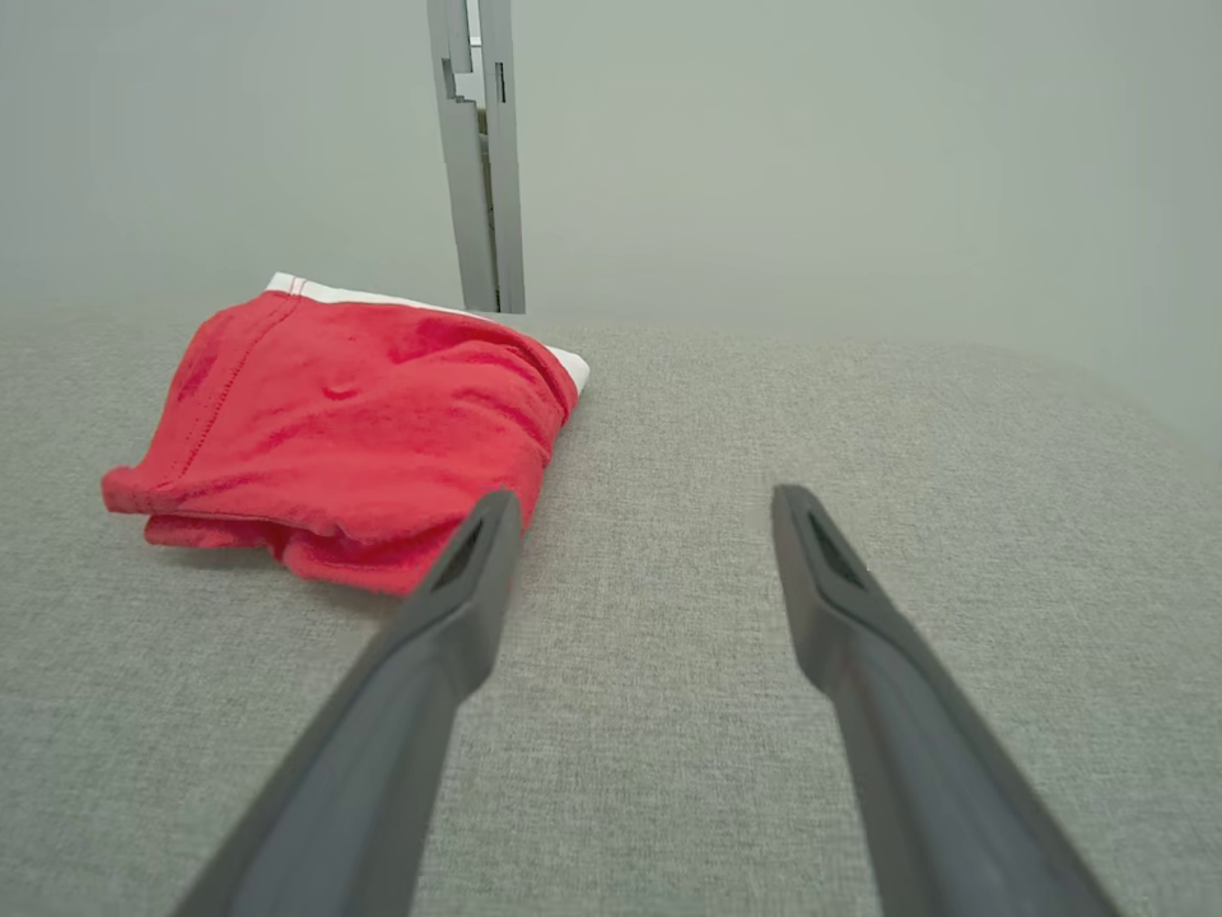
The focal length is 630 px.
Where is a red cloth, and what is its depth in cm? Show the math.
Location: (359, 412)
Edges: (168, 396), (540, 481)
Size in the image = sqrt((540 - 168)**2 + (481 - 396)**2) = 382 px
Physical size ~ 15.3 cm
Depth = focal length * physical size / size in the image = 630 * 15.3 / 382 = 25.2 cm
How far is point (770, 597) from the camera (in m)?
0.24
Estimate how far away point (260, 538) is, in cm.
22.3
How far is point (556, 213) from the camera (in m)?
0.70
